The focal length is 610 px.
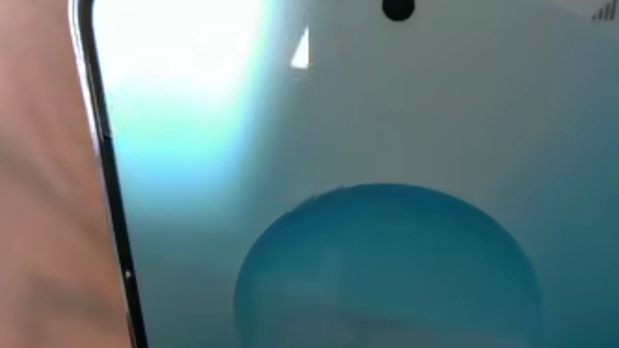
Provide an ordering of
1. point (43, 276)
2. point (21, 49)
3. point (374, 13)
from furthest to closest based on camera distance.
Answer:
point (43, 276) → point (21, 49) → point (374, 13)

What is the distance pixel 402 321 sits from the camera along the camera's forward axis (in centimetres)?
8.0

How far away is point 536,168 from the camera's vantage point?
0.07 m

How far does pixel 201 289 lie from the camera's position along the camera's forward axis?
82 millimetres

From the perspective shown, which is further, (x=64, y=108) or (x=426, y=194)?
(x=64, y=108)

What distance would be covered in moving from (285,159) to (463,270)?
27 millimetres

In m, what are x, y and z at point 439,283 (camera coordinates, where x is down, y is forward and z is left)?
(0.014, 0.077, -0.017)

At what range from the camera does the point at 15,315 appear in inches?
10.64

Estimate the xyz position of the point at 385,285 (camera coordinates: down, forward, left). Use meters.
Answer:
(0.015, 0.078, -0.010)

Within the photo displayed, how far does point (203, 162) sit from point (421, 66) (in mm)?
29

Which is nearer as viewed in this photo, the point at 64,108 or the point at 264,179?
the point at 264,179

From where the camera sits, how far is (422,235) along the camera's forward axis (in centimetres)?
7.5

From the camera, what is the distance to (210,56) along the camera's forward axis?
0.233 feet

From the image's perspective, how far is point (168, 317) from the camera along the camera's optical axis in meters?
0.08

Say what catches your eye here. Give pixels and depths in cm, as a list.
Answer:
- phone (393,227): 7.5 cm

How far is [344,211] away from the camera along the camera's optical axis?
75mm

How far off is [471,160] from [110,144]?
44 mm
